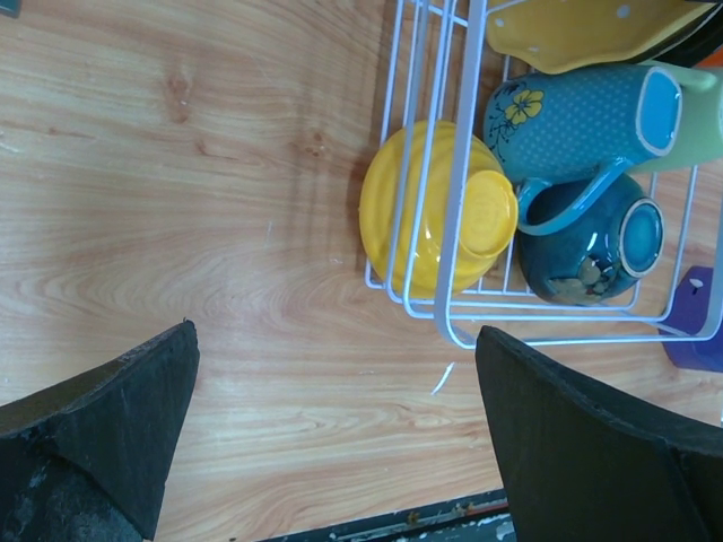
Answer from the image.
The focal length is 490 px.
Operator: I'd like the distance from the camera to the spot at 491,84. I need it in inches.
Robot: 15.7 inches
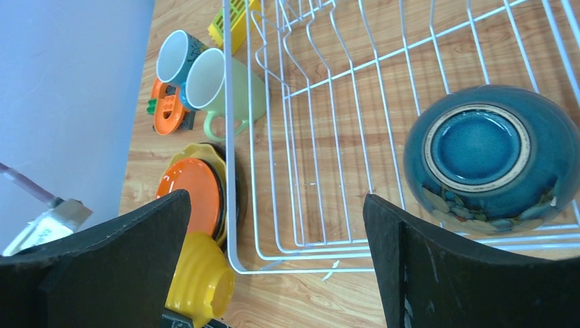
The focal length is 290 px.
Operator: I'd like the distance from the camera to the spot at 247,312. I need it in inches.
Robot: 15.8 inches
